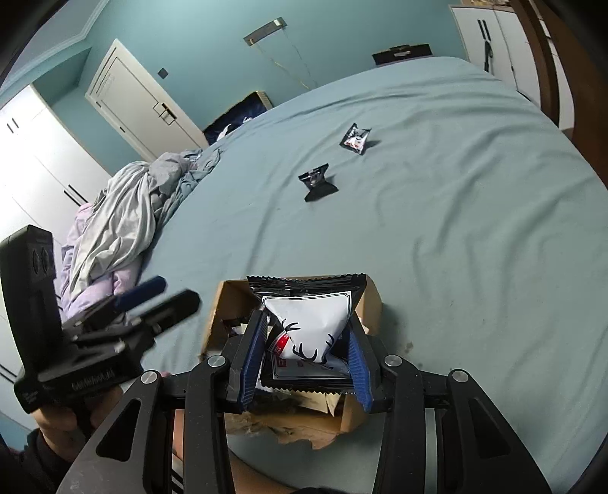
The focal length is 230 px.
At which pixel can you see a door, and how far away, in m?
[141,103], 1.564 m

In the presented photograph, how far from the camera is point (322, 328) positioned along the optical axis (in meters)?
0.10

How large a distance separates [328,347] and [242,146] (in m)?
0.83

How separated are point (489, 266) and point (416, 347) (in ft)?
0.39

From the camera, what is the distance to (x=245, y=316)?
0.29 meters

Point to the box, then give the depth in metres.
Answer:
(374, 300), 0.206 metres

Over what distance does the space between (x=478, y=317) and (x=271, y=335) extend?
200 mm

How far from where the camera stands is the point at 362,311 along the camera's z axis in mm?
173

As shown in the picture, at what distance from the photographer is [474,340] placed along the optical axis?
16.9 centimetres

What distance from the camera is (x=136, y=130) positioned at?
1.85 metres

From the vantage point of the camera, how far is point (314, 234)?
0.35m

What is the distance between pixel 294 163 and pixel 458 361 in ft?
1.54

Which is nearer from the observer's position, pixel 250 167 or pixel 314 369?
pixel 314 369

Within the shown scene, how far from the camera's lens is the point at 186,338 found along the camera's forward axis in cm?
36.4

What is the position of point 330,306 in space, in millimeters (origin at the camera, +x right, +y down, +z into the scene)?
(12, 22, 107)

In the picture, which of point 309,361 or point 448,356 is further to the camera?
point 448,356

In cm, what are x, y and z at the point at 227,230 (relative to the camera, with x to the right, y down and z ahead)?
(-16.0, -5.8, 47.4)

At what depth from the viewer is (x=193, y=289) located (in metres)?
0.42

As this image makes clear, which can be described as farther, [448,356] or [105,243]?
[105,243]
